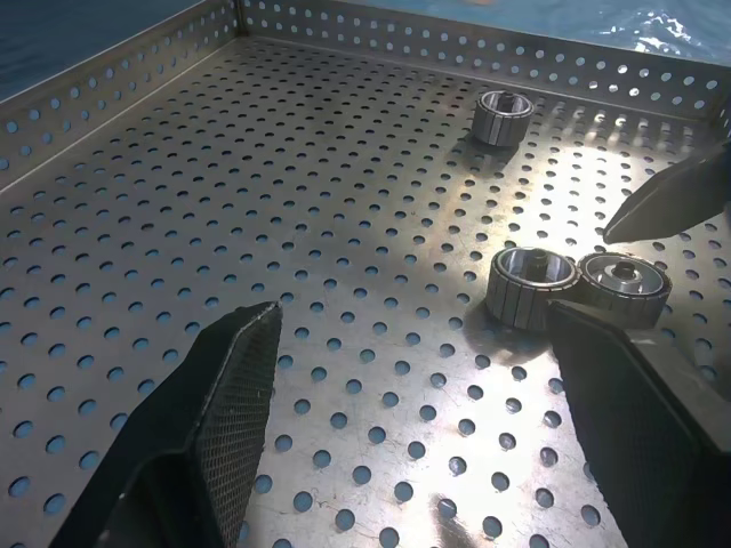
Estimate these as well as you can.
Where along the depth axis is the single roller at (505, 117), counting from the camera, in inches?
10.9
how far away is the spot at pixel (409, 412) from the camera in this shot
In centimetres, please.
16.7
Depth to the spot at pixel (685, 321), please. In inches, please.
7.8
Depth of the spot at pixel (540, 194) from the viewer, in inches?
10.4
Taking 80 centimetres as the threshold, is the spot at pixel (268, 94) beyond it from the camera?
No
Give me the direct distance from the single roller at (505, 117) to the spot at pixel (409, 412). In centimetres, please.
19.9
